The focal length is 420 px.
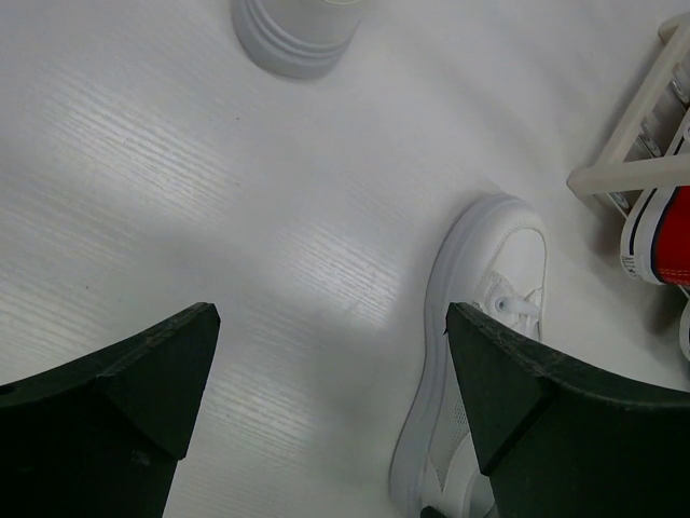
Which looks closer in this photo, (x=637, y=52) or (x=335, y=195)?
(x=335, y=195)

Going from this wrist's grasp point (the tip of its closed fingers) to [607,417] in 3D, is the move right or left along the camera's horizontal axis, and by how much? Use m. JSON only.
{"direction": "right", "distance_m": 0.042}

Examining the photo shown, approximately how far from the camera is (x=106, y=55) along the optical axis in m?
0.219

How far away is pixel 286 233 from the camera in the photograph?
0.864 feet

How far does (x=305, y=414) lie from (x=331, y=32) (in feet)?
0.751

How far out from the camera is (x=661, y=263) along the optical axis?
0.308 meters

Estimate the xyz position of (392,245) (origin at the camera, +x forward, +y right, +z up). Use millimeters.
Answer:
(292, 31, 14)

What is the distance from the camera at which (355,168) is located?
0.908ft

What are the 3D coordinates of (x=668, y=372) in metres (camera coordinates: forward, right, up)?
(0.420, 0.323, -0.108)

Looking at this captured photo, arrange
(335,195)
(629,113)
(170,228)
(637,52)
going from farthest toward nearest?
(637,52) → (629,113) → (335,195) → (170,228)

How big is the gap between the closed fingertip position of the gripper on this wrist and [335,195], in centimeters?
13.8

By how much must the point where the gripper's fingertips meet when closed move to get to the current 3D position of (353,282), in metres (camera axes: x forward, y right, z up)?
(0.134, 0.009, 0.005)

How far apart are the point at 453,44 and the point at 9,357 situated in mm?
331

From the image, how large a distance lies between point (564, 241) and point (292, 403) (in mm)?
256

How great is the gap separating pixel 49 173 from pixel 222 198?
3.42 inches

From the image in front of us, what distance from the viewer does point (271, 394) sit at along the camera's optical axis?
10.57 inches

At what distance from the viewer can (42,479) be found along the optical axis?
0.066 m

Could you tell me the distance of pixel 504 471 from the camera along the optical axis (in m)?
0.098

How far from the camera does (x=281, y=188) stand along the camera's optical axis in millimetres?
260

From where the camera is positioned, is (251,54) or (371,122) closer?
(251,54)

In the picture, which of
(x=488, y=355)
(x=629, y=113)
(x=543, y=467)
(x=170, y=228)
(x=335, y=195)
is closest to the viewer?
(x=543, y=467)

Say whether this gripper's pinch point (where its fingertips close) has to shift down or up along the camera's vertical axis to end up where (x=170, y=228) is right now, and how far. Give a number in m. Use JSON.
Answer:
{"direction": "up", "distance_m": 0.037}

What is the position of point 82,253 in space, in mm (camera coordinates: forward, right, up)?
(223, -141, 6)

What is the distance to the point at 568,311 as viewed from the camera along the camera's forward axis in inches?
14.20

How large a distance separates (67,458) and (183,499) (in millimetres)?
219

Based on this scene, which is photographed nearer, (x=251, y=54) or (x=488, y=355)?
(x=488, y=355)

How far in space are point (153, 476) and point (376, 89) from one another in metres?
0.252
